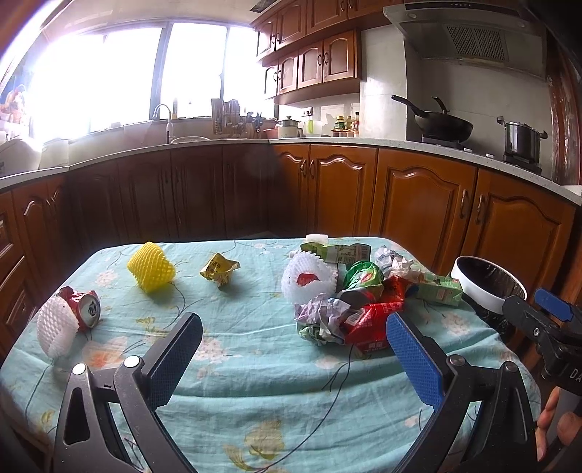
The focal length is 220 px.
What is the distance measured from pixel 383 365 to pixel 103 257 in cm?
71.4

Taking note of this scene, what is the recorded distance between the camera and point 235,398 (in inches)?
7.97

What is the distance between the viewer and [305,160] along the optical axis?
1.44m

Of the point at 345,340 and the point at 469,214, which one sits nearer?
the point at 345,340

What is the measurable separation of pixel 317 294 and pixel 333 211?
102.7 centimetres

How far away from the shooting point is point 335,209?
1.29 m

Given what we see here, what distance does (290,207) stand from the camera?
5.487ft

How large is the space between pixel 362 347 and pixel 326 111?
2.15 m

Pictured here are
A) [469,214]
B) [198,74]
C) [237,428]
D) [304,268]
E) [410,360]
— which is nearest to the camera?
[410,360]

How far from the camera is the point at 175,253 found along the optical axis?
21.09 inches

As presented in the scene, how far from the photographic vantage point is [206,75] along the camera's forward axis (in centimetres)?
154.3

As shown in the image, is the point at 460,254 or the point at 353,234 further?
the point at 353,234

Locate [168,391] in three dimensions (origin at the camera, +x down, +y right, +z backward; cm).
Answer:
(5.7, -4.9, -6.5)

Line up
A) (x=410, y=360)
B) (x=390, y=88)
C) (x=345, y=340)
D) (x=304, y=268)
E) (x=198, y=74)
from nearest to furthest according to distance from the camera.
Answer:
(x=410, y=360)
(x=345, y=340)
(x=304, y=268)
(x=390, y=88)
(x=198, y=74)

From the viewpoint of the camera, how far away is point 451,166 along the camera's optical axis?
66.9 cm

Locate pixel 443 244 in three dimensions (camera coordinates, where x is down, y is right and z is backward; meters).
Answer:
(-0.004, 0.592, -0.758)

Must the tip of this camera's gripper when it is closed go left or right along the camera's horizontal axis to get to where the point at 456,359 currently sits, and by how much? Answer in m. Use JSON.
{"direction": "right", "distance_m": 0.063}

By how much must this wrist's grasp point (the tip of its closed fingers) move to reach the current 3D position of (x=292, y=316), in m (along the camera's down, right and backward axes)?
(0.078, -0.003, -0.215)

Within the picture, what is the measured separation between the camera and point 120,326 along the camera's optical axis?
27.7cm

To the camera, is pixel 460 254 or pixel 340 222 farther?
pixel 340 222

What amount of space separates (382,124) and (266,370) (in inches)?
56.70

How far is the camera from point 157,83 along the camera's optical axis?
1.34 m

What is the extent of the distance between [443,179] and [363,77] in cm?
103.3

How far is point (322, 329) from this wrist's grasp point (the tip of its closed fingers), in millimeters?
161

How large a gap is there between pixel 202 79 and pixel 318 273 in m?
2.16

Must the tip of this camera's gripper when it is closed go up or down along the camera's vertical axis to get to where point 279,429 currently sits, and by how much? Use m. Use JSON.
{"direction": "down", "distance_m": 0.151}

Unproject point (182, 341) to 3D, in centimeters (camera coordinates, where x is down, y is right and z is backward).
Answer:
(4.2, -4.9, -8.4)
